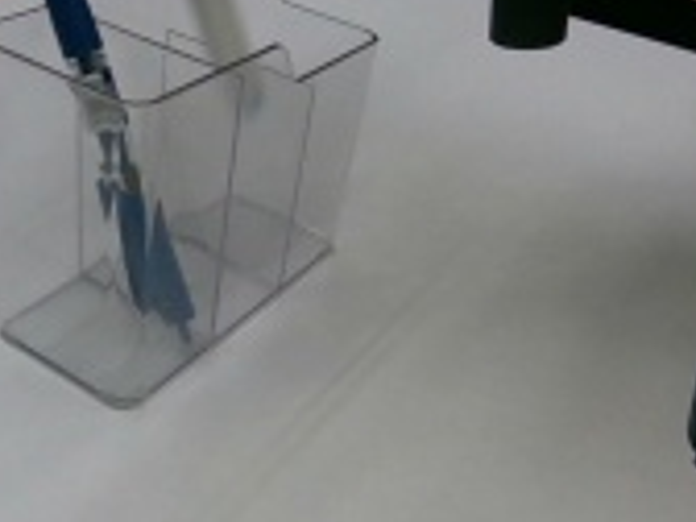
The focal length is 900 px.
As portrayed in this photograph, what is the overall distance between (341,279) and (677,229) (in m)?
0.165

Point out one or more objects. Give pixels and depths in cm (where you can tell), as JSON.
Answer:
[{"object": "blue pen", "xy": [68, 6], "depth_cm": 24.3}, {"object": "clear two-part holder", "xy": [180, 192]}]

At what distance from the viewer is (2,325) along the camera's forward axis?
0.280 m

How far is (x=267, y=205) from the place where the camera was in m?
0.290

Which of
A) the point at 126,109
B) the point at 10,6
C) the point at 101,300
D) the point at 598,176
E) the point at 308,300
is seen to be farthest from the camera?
the point at 10,6

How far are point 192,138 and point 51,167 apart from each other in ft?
0.128

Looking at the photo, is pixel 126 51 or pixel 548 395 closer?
pixel 126 51

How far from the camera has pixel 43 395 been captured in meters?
0.266

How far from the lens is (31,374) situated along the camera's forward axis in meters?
0.273

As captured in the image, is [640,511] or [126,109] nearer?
[126,109]

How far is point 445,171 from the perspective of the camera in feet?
1.404

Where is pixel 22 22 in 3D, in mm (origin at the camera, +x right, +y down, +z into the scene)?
(-90, -66, 244)

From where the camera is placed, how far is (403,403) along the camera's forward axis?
293 mm

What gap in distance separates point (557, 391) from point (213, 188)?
138 millimetres

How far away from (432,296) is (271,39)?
0.112 meters

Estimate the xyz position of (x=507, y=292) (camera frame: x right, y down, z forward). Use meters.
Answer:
(0.060, 0.013, 0.355)

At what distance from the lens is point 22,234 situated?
10.00 inches

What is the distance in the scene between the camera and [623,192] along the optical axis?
0.439m
